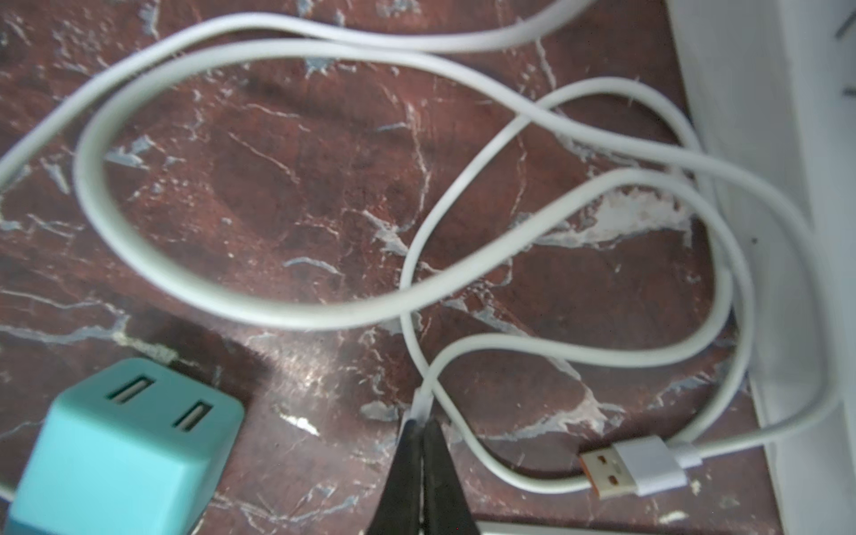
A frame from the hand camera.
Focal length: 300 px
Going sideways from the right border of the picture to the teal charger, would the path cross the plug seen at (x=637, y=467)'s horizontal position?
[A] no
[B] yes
B
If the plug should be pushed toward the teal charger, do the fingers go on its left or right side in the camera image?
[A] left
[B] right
B
